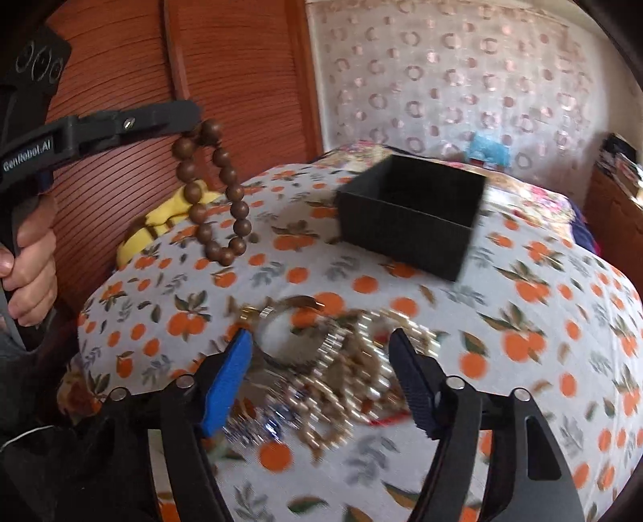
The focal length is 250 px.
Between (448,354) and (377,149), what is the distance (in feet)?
4.570

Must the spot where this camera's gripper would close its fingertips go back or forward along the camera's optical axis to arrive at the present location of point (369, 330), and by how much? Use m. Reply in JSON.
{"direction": "forward", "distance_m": 0.040}

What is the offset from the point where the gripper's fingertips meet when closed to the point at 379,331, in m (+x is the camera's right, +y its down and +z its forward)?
(0.041, 0.006, 0.038)

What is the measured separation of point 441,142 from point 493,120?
1.647 feet

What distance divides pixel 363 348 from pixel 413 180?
219 mm

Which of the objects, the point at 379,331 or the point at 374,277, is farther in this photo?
the point at 374,277

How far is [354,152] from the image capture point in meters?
1.252

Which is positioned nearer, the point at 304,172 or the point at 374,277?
the point at 374,277

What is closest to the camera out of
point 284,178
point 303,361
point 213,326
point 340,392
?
point 340,392

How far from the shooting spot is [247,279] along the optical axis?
23.0cm

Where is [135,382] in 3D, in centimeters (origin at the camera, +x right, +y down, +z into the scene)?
(-16.0, 9.6, 15.4)

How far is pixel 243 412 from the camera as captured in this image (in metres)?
0.136

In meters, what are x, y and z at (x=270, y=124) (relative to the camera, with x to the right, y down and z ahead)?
(-0.233, -0.687, 1.000)

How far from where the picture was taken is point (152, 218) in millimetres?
529

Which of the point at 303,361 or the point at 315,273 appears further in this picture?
the point at 315,273

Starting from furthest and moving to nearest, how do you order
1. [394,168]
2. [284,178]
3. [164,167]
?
[164,167], [284,178], [394,168]

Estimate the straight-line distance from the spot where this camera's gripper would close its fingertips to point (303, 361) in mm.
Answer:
43

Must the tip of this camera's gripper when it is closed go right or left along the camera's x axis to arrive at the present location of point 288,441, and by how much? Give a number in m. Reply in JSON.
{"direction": "left", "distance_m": 0.020}

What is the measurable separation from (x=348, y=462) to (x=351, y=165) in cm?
121.9

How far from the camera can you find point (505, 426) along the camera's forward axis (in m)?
0.051

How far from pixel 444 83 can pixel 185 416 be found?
2.137 meters

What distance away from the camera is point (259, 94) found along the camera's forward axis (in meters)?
0.872

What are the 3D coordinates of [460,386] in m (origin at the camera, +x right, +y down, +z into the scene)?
(0.047, 0.039, 0.067)

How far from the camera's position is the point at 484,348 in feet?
0.470

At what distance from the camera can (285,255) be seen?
247 millimetres

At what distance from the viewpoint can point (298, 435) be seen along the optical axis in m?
0.124

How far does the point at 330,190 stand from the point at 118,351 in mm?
337
